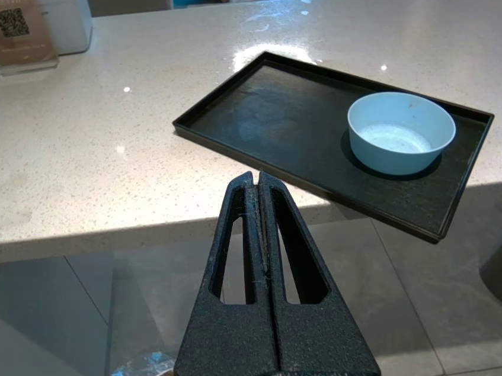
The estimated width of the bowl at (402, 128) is 12 centimetres.
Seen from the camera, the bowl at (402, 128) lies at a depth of 50 centimetres.
